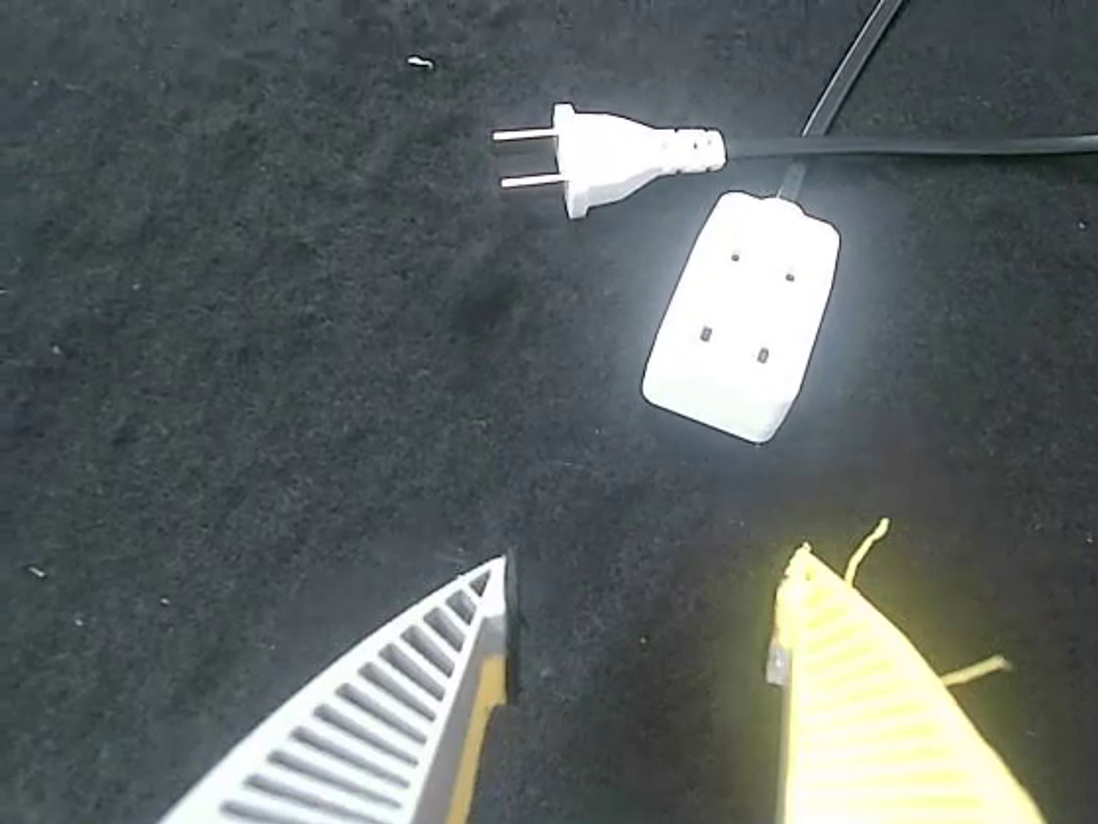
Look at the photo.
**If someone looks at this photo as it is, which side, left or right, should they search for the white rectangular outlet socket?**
right

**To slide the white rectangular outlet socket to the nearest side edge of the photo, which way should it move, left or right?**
right

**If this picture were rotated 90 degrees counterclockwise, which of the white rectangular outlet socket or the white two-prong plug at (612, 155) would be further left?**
the white two-prong plug

